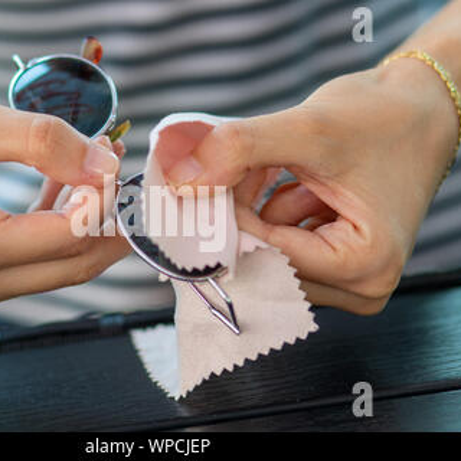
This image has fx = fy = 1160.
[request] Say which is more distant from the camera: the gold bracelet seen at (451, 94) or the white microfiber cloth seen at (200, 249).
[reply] the gold bracelet
